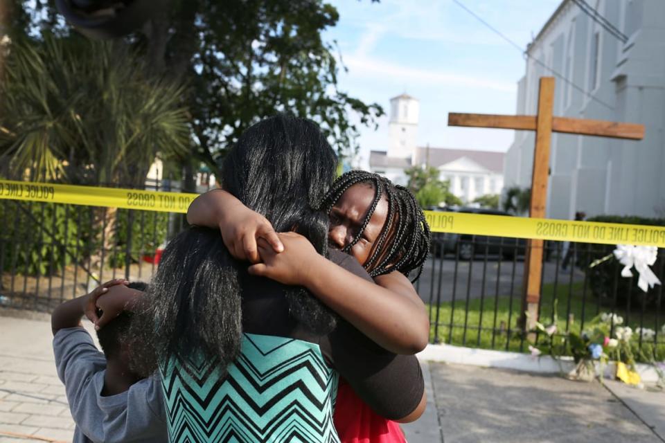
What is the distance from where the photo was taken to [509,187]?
43844mm

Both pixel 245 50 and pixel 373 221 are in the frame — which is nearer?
pixel 373 221

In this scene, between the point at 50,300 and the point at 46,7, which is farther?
the point at 46,7

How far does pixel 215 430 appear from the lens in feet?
4.27

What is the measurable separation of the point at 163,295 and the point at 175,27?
12769mm

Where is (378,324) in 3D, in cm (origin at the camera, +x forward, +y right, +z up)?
(122, 9, -19)

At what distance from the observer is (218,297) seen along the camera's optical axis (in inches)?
48.2

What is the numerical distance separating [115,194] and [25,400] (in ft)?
6.13

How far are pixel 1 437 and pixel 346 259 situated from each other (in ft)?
11.8

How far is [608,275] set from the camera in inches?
382

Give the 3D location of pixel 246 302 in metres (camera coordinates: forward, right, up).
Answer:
(1.25, -0.17, -0.16)

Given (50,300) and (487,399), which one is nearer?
(487,399)

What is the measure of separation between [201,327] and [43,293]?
7841 mm

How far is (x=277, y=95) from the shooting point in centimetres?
1398

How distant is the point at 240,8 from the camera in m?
13.1

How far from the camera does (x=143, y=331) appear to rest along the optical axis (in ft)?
4.59

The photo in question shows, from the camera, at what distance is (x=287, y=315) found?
1.23 metres

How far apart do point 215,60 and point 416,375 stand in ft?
49.1

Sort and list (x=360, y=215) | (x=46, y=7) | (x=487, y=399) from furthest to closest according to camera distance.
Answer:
1. (x=46, y=7)
2. (x=487, y=399)
3. (x=360, y=215)

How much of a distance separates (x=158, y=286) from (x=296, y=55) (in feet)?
46.9

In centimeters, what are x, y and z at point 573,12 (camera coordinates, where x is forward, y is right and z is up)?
(2897, 1068, 927)

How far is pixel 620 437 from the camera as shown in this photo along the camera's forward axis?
183 inches

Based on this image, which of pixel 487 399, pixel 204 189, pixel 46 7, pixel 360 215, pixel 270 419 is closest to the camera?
pixel 270 419
